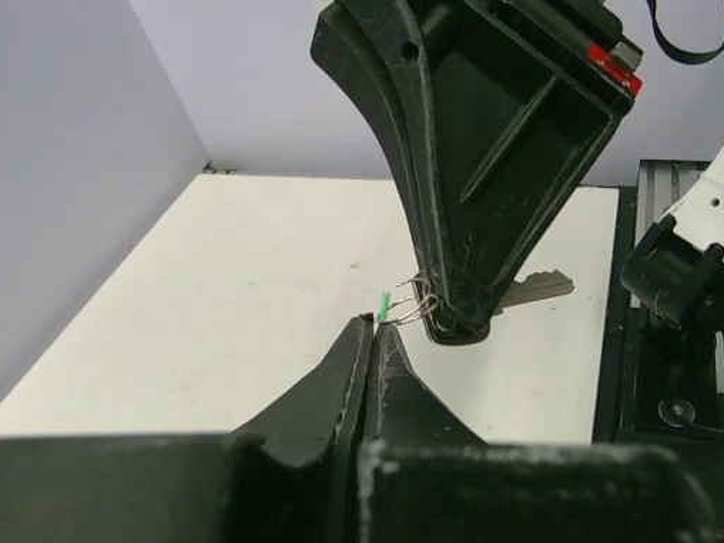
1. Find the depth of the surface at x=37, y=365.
75.6 centimeters
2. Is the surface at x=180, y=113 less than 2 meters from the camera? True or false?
true
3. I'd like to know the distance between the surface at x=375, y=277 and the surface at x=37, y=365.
46.1 centimeters
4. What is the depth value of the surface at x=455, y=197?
15.8 centimeters
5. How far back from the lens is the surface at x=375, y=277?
71.7 centimeters
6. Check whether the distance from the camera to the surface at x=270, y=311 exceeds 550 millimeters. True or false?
true
